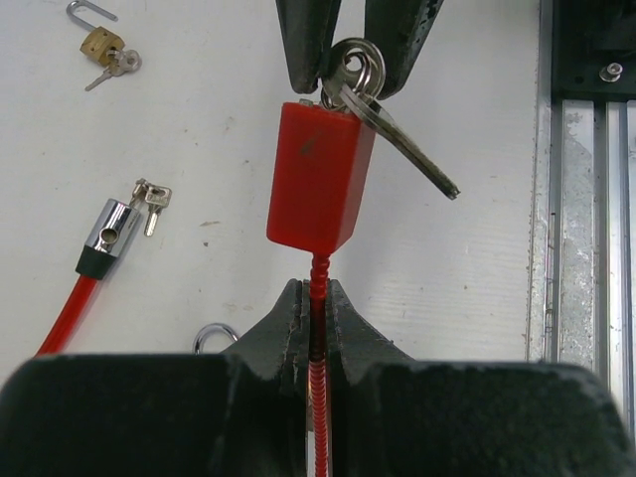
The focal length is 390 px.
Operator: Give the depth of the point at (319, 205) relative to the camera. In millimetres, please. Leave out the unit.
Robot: 86
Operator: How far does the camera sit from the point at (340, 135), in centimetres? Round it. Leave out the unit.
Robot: 8
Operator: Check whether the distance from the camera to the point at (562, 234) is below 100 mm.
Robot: nope
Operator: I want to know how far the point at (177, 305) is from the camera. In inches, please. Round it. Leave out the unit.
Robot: 11
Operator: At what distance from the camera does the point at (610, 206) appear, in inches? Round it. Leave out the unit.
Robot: 11
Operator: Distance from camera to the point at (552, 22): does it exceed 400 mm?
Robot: nope
